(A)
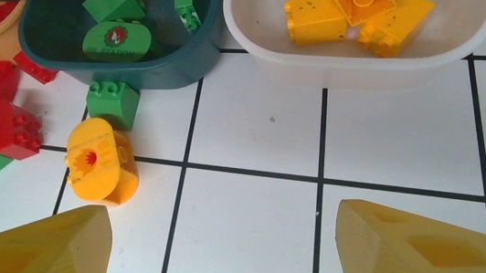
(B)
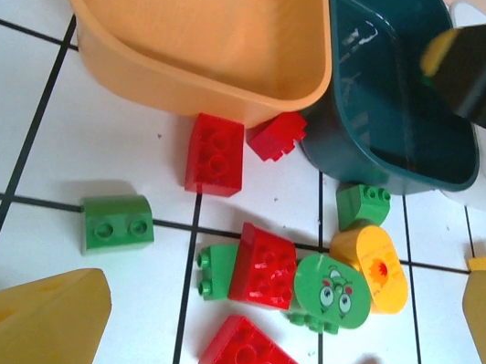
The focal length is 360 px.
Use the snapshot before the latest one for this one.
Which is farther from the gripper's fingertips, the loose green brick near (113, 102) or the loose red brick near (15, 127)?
the loose red brick

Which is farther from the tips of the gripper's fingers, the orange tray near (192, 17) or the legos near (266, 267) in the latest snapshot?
the orange tray

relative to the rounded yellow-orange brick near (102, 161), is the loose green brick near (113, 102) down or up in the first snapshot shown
up

